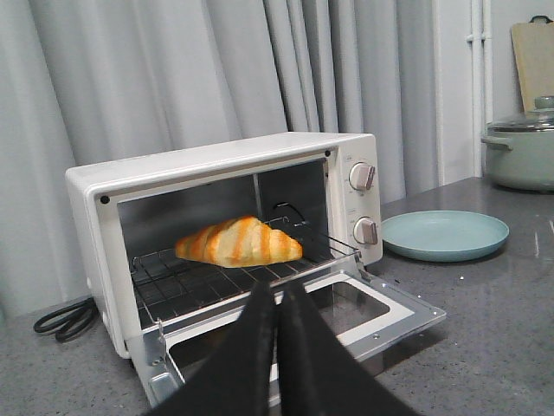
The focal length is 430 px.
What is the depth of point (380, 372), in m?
0.412
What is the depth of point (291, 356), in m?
0.081
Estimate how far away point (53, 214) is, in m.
0.637
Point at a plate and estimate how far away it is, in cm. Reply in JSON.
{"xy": [429, 236], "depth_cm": 73.1}
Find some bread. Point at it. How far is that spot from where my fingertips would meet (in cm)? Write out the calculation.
Where the fingertips would meet: at (276, 312), depth ≈ 11.6 cm
Bread: at (243, 242), depth ≈ 48.6 cm
Ahead = object depth - fingertip depth = 48.6 - 11.6 = 37.0 cm
Right of the fingertips ≈ -3.8 cm
Down from the fingertips ≈ 2.6 cm
Straight-line distance = sqrt(ahead^2 + right^2 + down^2) = sqrt(37.0^2 + (-3.8)^2 + 2.6^2) = 37.3 cm
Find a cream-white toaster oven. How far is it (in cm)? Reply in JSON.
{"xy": [247, 172], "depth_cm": 47.6}
